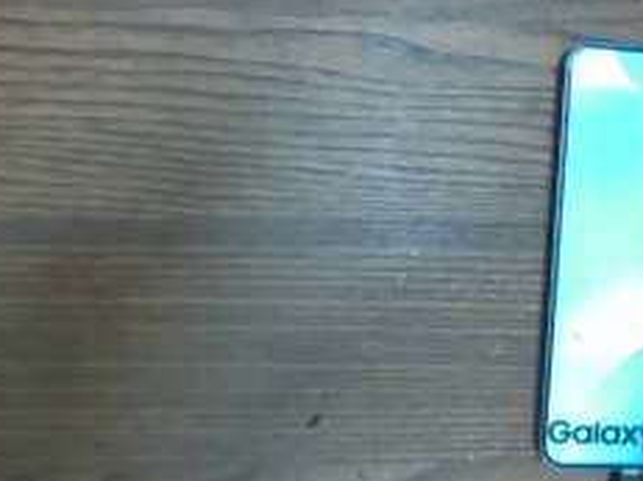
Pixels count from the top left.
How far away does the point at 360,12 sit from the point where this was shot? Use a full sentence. The z-distance from the camera to the point at 360,12 is 32.8 centimeters.
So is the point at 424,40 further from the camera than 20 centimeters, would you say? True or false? True.
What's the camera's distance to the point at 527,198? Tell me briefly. The scene depth at the point at 527,198 is 33.6 centimeters.
